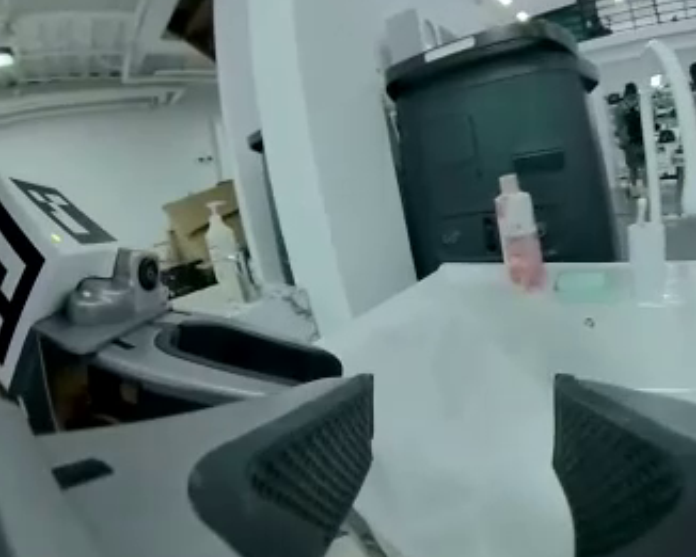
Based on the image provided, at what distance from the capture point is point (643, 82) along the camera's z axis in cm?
23.0

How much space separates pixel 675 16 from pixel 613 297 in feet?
20.515

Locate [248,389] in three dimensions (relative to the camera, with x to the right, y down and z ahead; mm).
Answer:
(-41, 45, 137)

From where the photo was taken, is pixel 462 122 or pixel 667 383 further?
pixel 462 122

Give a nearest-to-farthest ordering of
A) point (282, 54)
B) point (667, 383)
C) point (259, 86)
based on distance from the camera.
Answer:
point (667, 383) < point (282, 54) < point (259, 86)

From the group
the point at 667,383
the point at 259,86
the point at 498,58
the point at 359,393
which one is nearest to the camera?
the point at 359,393

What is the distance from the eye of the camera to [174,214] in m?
1.818

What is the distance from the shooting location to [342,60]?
26.25 inches

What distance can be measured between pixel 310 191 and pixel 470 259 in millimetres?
425

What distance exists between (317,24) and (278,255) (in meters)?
1.067

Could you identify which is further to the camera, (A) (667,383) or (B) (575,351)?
(B) (575,351)

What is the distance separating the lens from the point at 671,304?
0.299 metres

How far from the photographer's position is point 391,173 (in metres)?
0.792

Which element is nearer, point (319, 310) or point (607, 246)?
point (607, 246)

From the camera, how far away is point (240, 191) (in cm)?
151.7

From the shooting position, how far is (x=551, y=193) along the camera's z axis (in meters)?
0.592

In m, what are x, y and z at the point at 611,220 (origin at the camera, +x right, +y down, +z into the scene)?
(0.627, -0.123, 0.596)

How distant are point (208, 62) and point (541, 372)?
406.4 cm

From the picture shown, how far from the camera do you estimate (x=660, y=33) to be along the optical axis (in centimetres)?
242.3

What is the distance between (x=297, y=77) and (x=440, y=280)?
523mm

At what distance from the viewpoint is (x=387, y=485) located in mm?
261

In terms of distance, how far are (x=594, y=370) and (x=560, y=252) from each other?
430mm

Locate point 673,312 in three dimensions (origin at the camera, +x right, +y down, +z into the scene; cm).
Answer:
(41.3, 6.7, 28.6)
